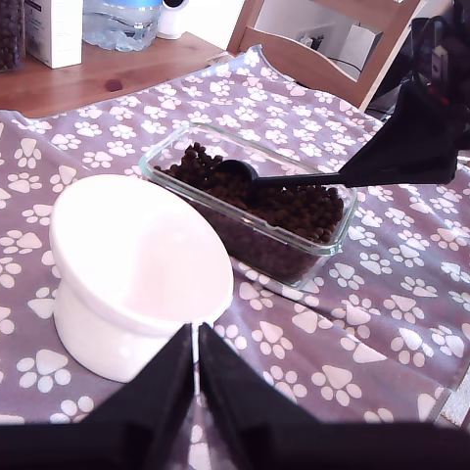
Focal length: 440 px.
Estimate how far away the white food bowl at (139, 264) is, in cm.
32.6
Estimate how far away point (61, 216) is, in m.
0.269
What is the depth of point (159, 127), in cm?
56.6
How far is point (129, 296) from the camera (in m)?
0.300
